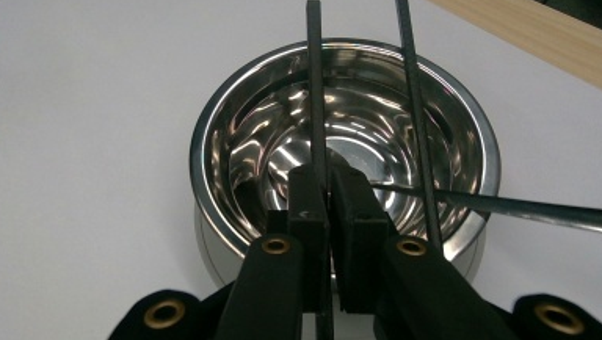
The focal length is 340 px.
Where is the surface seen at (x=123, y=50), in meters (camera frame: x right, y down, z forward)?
(-0.144, -0.097, 0.269)

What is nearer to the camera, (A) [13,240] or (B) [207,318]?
(B) [207,318]

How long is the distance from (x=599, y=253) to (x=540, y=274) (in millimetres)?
35

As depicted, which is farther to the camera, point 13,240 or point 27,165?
point 27,165

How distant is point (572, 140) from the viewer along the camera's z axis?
0.215m

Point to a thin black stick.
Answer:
(312, 80)

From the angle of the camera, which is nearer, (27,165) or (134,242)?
(134,242)

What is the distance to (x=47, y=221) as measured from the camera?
0.195 m

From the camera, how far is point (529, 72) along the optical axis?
0.805 ft

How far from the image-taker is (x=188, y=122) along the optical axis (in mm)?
230

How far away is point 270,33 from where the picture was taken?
0.275m

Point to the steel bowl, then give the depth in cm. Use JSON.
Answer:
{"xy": [217, 133], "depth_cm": 16.7}

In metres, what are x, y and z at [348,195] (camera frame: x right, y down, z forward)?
(0.011, 0.006, 0.083)

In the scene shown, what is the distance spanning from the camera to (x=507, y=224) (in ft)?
0.618

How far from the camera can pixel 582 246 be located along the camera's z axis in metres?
0.181

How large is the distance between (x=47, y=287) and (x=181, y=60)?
0.578ft

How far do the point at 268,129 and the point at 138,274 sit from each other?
0.106 meters

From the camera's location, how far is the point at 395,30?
272 millimetres

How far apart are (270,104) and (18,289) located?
16.9 cm
